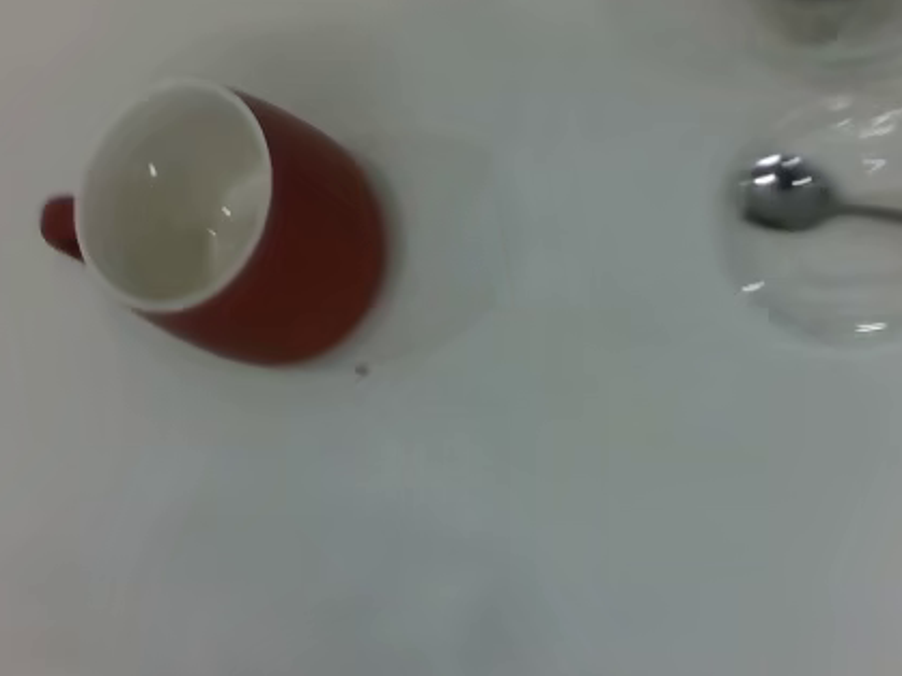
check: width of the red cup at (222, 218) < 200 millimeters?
yes
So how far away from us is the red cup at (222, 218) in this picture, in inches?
Maybe 20.9 inches.
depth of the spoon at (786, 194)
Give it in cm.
Around 46.4 centimeters.
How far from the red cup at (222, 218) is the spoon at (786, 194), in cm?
Best guess: 22.2 centimeters.
